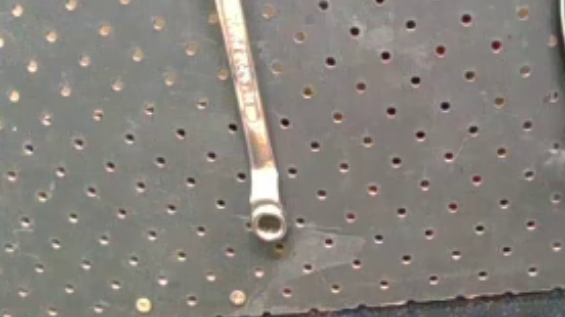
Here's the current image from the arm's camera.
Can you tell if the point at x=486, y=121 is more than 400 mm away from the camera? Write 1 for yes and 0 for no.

0

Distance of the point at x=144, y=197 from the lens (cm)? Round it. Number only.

35

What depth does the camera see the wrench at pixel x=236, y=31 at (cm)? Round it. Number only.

31

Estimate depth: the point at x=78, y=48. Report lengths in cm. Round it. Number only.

34

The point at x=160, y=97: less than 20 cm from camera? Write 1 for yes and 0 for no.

0

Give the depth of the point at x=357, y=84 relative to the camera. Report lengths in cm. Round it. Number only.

32

